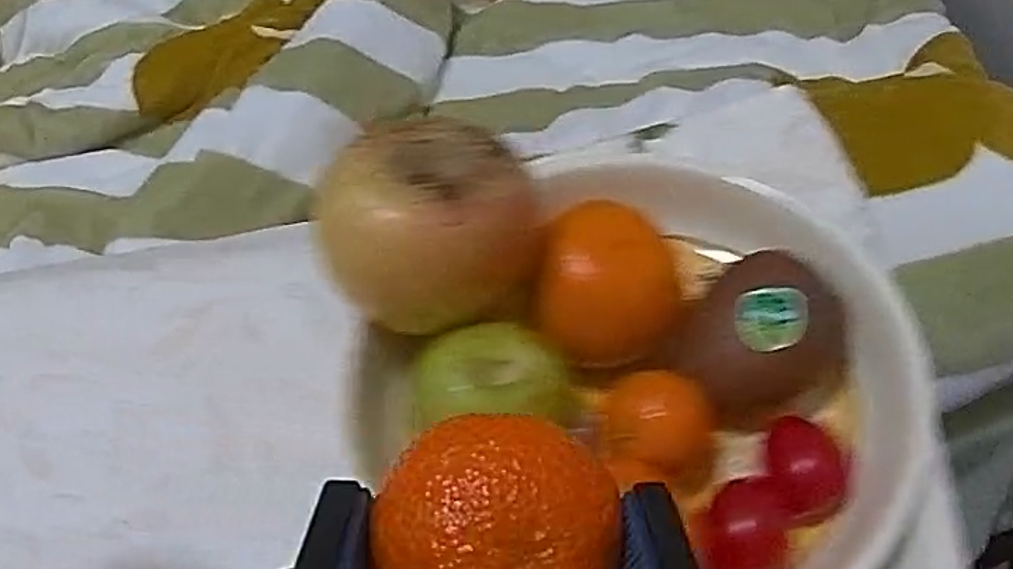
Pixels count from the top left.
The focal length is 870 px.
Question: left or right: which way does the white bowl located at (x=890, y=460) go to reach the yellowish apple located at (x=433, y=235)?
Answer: Left.

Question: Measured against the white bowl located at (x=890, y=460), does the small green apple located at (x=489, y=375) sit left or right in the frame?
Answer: Left.

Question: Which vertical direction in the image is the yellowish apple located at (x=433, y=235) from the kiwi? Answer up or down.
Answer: Up.

